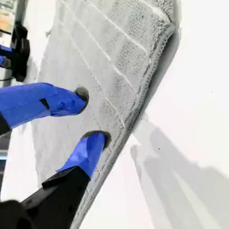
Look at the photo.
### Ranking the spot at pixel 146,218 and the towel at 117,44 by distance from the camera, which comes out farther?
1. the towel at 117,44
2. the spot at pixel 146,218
1. the towel at 117,44

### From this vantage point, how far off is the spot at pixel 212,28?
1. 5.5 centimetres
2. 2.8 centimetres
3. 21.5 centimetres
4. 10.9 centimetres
4. 10.9 centimetres

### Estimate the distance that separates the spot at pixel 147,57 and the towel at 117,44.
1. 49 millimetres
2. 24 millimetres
1. 49 millimetres

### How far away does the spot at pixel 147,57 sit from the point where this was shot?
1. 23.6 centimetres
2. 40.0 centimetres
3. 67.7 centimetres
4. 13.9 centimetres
4. 13.9 centimetres

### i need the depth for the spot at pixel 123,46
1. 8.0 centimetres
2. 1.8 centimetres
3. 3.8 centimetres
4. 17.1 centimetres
4. 17.1 centimetres

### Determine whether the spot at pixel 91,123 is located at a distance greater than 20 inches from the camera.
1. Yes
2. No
2. No

